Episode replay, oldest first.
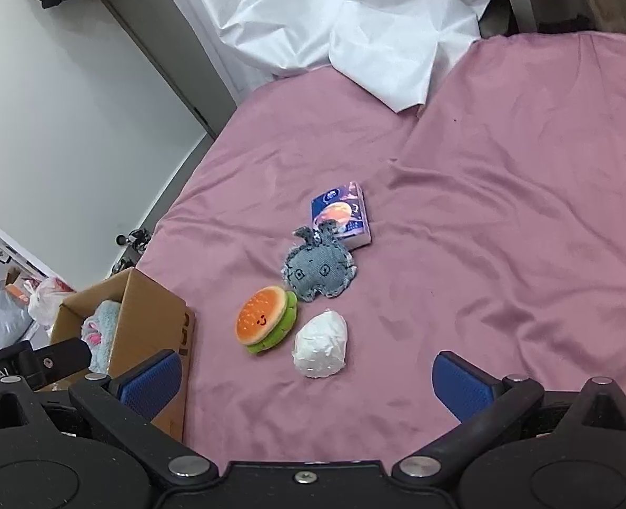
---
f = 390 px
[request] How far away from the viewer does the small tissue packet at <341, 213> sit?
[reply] About 35.5 cm.
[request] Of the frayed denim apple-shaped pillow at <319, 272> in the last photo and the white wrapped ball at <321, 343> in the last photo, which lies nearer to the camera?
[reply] The white wrapped ball.
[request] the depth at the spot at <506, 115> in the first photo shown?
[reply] About 34.6 cm.
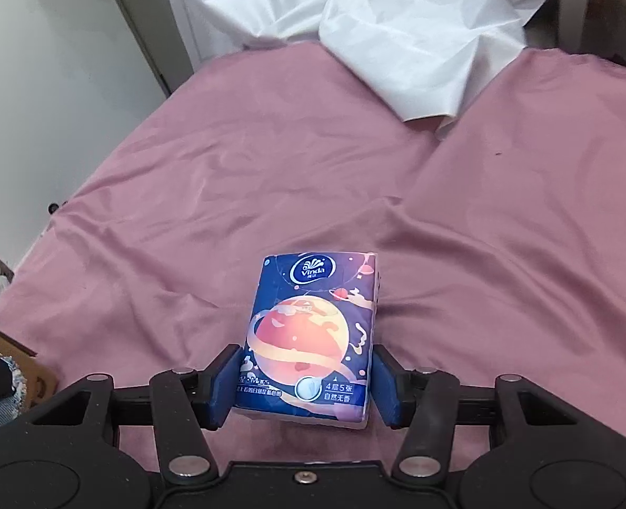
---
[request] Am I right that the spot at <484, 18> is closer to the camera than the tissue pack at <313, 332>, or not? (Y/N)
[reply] N.
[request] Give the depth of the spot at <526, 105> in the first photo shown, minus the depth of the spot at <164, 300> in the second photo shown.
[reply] 10.4 cm.
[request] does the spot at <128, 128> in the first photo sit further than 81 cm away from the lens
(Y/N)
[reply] Y.
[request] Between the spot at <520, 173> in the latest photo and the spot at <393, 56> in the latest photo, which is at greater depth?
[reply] The spot at <393, 56> in the latest photo.
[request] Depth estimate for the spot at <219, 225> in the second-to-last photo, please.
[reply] About 46.5 cm.
